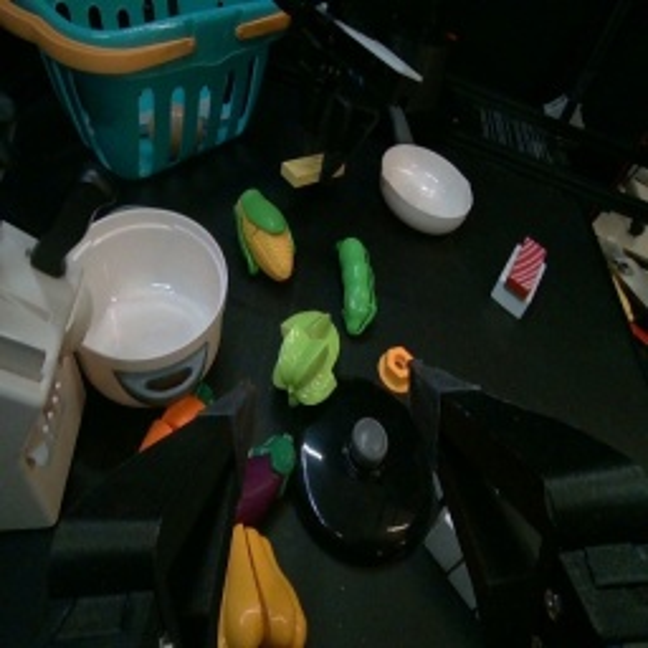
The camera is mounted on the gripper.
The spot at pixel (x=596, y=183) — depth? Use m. 0.631m
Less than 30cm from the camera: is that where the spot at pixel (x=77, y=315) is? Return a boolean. True
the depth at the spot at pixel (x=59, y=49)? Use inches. 12.4in
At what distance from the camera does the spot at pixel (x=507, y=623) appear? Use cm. 9.8cm
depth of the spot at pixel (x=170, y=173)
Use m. 0.453m
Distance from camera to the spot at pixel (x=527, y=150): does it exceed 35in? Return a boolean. False
